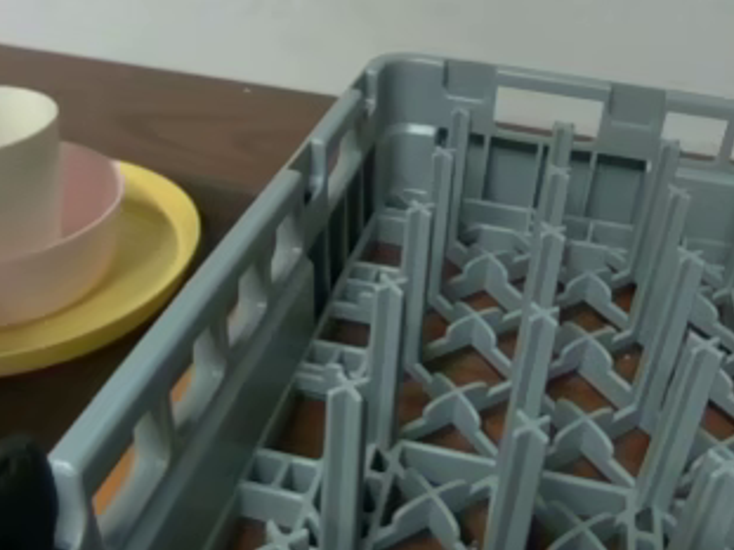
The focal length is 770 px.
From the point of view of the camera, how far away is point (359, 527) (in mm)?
254

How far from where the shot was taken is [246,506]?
0.937ft

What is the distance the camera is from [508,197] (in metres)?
0.444

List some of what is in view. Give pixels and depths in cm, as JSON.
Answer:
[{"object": "dishwasher rack", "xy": [659, 341], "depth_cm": 30.9}]

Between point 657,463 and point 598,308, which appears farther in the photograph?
point 598,308

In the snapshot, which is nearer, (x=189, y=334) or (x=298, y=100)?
(x=189, y=334)

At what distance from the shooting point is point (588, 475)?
303 mm

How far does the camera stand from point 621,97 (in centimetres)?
40.1

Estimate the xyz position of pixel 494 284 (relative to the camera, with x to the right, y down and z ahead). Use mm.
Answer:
(66, 4, 393)

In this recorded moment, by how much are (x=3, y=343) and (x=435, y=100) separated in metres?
0.248

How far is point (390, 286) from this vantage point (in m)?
0.280

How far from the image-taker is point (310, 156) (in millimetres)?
322

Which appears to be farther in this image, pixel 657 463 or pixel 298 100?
pixel 298 100

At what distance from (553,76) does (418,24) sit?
194mm

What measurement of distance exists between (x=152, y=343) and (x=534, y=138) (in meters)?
0.274

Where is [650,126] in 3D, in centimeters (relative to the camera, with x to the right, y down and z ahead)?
(15.5, -8.1, 40.4)

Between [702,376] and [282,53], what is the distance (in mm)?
463

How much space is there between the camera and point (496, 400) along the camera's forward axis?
1.070 ft
